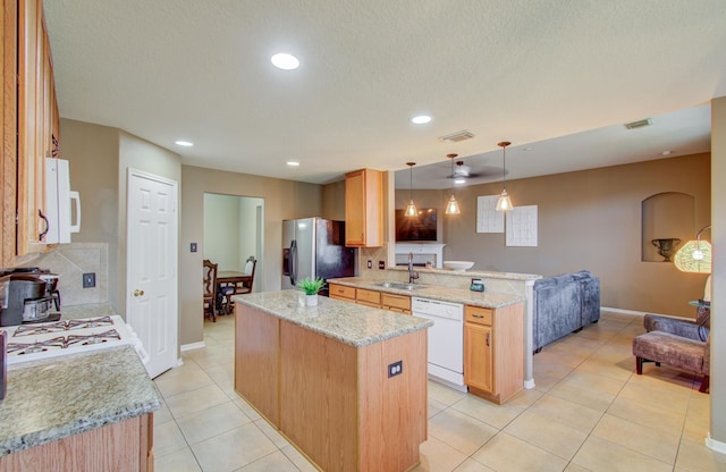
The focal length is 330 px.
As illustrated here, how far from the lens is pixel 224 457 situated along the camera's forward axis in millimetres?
2143

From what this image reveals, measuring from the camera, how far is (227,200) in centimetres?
757

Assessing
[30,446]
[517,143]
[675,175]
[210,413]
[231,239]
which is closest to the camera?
[30,446]

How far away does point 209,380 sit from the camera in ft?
10.9

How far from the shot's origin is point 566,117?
2.62 metres

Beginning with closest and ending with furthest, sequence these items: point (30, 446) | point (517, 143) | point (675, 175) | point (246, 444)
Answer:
point (30, 446) → point (246, 444) → point (517, 143) → point (675, 175)

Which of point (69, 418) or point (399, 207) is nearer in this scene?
point (69, 418)

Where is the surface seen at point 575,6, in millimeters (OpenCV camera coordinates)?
(899, -971, 1376)

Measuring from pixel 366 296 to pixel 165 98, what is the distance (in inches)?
110

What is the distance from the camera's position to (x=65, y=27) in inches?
59.8

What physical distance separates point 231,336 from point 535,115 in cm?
467

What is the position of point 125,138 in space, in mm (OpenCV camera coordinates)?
(-2178, -889, 2982)

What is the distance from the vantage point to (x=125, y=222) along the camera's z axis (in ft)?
9.84

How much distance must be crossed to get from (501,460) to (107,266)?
3383 millimetres

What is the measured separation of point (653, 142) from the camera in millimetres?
4512

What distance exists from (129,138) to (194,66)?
1.70 m

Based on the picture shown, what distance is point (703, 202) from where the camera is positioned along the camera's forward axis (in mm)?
5207

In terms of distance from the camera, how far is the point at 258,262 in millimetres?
6336

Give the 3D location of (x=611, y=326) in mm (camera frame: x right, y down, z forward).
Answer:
(4054, 1468, 5297)

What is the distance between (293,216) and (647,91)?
4597 mm

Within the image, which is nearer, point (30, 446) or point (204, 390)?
point (30, 446)

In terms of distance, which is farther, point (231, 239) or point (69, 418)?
point (231, 239)

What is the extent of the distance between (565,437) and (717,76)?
2.53 metres
